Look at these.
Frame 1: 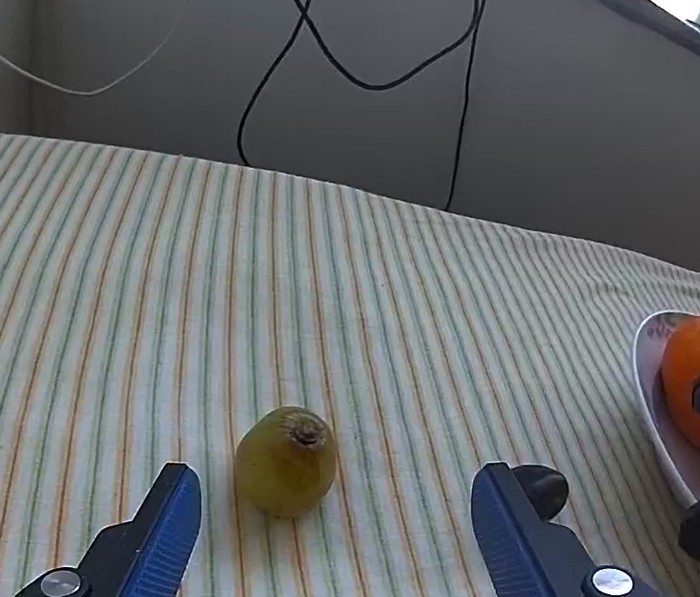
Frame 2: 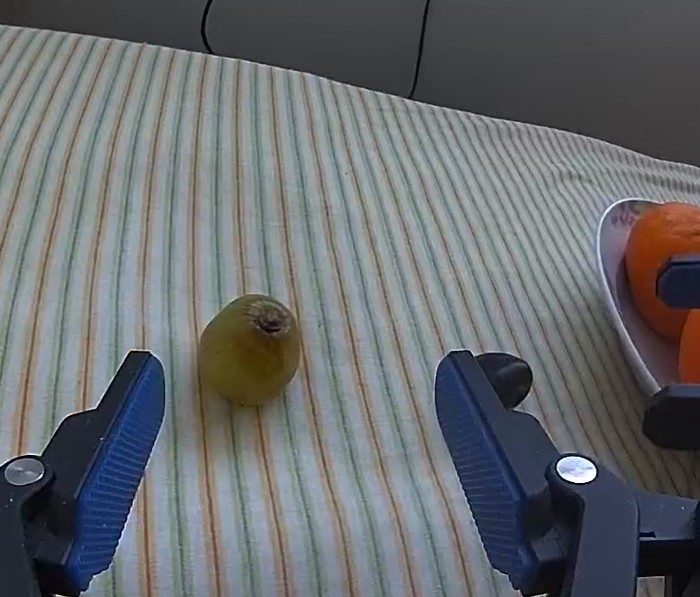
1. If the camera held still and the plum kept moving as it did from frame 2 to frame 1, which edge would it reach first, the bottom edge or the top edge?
The bottom edge
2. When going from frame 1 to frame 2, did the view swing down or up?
Down
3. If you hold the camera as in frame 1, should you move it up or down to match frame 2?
Down
